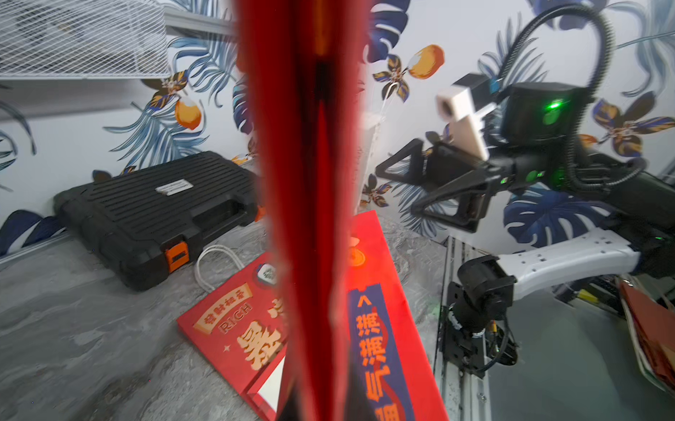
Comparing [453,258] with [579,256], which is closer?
[579,256]

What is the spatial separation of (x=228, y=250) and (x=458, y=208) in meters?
0.455

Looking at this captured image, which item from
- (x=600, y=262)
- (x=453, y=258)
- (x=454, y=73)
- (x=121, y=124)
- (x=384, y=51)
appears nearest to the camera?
(x=600, y=262)

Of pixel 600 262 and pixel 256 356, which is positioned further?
pixel 600 262

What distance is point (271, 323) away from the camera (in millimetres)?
426

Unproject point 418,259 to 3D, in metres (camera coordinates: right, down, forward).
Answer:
(0.220, 0.123, 0.671)

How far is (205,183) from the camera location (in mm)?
583

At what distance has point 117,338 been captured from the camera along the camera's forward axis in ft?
1.162

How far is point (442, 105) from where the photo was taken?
0.956 feet

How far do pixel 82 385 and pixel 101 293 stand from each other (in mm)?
138

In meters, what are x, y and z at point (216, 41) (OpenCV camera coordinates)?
(-0.322, -0.423, 0.613)

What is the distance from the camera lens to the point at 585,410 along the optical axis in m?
0.451

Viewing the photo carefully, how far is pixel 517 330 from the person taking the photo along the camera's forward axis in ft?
1.823

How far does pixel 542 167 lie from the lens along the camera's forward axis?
0.311m

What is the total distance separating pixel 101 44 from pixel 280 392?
50.6 centimetres

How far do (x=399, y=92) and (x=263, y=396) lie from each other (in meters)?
0.712

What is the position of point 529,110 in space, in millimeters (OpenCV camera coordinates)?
(212, -104, 270)

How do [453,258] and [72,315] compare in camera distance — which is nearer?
[72,315]

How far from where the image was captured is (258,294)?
18.15 inches

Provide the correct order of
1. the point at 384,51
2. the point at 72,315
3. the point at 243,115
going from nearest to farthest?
1. the point at 72,315
2. the point at 384,51
3. the point at 243,115

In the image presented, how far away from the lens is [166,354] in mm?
355

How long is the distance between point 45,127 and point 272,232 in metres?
0.615

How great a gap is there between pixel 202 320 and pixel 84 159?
0.406 meters
